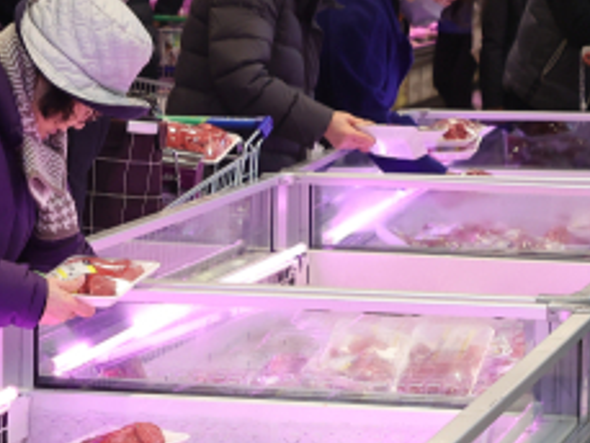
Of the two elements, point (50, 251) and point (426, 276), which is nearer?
point (50, 251)

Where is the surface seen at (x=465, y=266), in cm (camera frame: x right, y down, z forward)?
(39, 10, 384)

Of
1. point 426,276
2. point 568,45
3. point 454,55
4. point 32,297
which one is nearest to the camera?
point 32,297

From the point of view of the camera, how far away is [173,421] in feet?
8.77

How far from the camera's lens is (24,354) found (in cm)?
270

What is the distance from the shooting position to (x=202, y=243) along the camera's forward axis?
3.51 meters

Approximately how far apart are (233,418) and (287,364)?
16 centimetres

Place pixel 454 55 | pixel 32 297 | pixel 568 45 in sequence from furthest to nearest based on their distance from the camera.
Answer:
pixel 454 55 → pixel 568 45 → pixel 32 297

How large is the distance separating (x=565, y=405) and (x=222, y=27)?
187cm

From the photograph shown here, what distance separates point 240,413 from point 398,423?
0.25 metres

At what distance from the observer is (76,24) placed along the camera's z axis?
2549mm

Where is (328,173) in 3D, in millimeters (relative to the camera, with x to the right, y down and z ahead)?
(79, -113, 3980)

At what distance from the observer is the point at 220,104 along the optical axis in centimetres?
447

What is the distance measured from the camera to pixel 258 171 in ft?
14.0

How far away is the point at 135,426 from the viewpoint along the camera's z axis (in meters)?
2.63

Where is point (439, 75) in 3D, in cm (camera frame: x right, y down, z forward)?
(84, -84, 973)

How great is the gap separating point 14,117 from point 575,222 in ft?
5.56

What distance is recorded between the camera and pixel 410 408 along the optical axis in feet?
8.48

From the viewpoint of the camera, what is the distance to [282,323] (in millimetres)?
2737

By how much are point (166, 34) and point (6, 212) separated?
17.5 ft

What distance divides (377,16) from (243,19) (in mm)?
702

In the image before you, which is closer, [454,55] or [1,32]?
[1,32]

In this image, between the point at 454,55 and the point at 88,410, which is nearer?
the point at 88,410
